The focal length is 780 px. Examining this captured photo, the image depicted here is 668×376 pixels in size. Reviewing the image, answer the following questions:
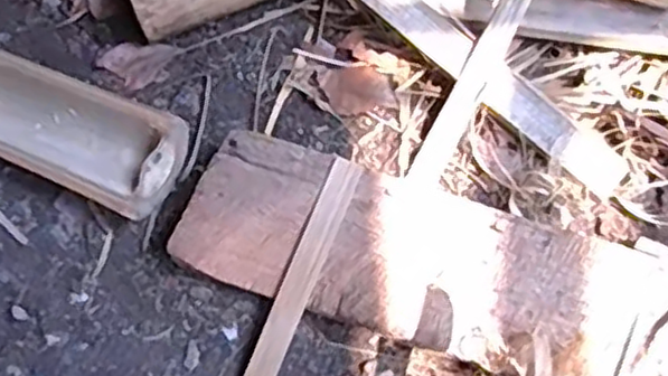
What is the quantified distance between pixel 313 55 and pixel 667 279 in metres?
0.355

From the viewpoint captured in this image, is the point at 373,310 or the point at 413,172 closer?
the point at 373,310

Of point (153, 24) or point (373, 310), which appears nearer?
point (373, 310)

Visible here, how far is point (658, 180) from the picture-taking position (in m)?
0.631

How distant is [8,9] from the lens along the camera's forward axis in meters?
0.781

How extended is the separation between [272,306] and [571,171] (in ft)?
0.887

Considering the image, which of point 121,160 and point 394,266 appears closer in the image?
point 394,266

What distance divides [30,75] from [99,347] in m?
0.236

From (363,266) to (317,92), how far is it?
0.173 metres

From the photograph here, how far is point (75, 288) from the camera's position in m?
0.675

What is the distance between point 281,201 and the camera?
0.627 meters

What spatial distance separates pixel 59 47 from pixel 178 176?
183 mm

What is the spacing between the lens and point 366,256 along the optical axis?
0.614 m

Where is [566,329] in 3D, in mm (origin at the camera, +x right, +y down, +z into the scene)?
(174, 105, 573)

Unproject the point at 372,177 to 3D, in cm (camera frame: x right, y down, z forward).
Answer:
(3.1, -0.9, 62.4)

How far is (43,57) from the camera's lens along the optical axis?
0.755 metres

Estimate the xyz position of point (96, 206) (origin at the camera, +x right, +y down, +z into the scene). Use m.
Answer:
(-0.202, 0.015, 0.693)

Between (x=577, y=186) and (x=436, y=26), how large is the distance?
18.4 centimetres

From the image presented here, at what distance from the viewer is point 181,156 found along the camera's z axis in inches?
27.12

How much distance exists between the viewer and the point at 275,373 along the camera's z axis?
626 mm

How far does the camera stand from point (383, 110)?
682mm
